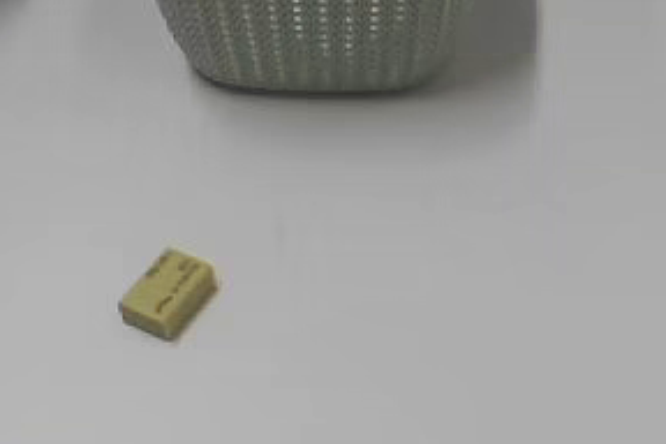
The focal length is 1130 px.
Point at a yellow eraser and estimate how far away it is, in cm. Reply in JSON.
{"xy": [169, 294], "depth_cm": 41.3}
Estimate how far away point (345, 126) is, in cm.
48.5
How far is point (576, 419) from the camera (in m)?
0.40
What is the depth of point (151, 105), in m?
0.49
